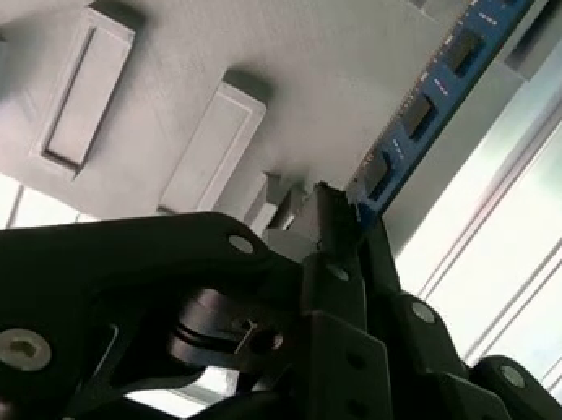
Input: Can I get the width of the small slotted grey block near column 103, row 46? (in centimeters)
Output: 1.6 cm
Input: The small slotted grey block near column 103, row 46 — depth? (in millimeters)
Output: 204 mm
